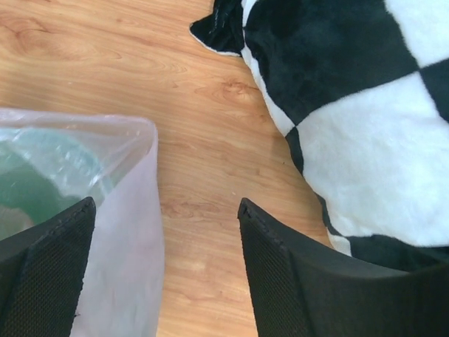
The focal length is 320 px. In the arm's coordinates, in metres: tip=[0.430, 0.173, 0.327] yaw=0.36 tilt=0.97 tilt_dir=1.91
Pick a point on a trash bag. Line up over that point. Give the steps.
Trash bag: pixel (30, 149)
Where the gripper would land: (168, 197)
Gap right in the picture ~ -0.081 m
Gap up in the picture ~ 0.031 m
Picture right, in the arm's axes = (cos(yaw), sin(yaw)) = (cos(0.36), sin(0.36)) = (0.936, 0.352)
Picture up, in the arm's axes = (-sin(yaw), cos(yaw)) = (-0.352, 0.936)
Move = gap right * picture right + gap up * picture up = -0.081 * (0.936, 0.352) + 0.031 * (-0.352, 0.936) = (-0.087, 0.001) m
Target = tip + move = (0.430, 0.173) + (-0.087, 0.001) = (0.343, 0.174) m
Distance to move = sqrt((-0.087)**2 + 0.001**2) = 0.087 m
Lined up before the move (within 0.02 m)? 0.087 >= 0.02, so no
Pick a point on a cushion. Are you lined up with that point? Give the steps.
Cushion: pixel (369, 57)
Where the gripper would land: (168, 197)
Gap right in the picture ~ 0.174 m
Gap up in the picture ~ 0.122 m
Picture right, in the arm's axes = (cos(yaw), sin(yaw)) = (cos(0.36), sin(0.36)) = (0.936, 0.352)
Picture up, in the arm's axes = (-sin(yaw), cos(yaw)) = (-0.352, 0.936)
Move = gap right * picture right + gap up * picture up = 0.174 * (0.936, 0.352) + 0.122 * (-0.352, 0.936) = (0.120, 0.175) m
Target = tip + move = (0.430, 0.173) + (0.120, 0.175) = (0.550, 0.348) m
Distance to move = sqrt(0.120**2 + 0.175**2) = 0.212 m
Lined up (within 0.02 m)? 0.212 >= 0.02, so no
